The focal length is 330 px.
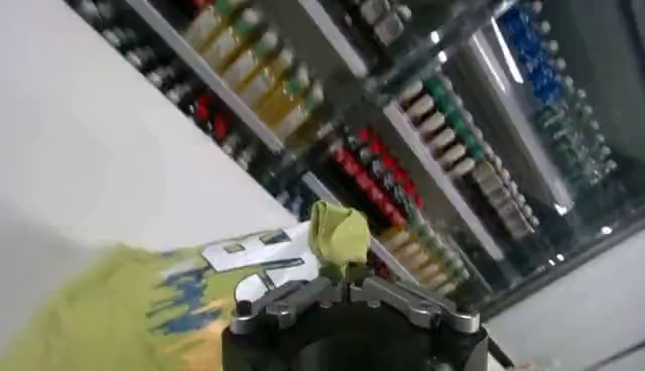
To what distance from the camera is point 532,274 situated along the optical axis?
4.279 feet

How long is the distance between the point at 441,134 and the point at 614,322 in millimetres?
2852

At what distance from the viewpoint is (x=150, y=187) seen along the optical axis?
0.358m

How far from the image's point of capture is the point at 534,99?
1162mm

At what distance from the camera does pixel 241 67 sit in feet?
3.213

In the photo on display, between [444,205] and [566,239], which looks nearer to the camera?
[566,239]

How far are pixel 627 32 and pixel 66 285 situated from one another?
1.619m

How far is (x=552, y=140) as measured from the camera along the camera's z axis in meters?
1.248

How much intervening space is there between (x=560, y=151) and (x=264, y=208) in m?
1.262

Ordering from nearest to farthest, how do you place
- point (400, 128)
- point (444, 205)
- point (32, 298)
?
1. point (32, 298)
2. point (400, 128)
3. point (444, 205)

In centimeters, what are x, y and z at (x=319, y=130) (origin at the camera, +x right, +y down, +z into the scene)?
(-1.0, -17.5, 98.6)

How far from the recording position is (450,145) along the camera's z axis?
1203 mm

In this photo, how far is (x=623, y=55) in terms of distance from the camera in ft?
3.817

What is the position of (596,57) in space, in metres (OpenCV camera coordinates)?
(0.960, -0.464, 1.163)

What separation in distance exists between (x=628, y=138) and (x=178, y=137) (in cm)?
164.6

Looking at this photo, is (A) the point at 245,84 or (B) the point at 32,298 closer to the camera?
(B) the point at 32,298

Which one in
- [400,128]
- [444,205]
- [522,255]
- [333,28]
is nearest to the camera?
[333,28]

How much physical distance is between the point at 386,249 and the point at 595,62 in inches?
39.48

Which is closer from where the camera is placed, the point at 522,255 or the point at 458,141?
the point at 458,141

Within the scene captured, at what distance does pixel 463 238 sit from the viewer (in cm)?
163.5

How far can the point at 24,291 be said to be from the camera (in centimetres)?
20.7

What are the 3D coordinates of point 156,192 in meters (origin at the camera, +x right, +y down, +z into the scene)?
(-0.182, 0.003, 0.361)

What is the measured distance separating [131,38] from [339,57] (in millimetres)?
710
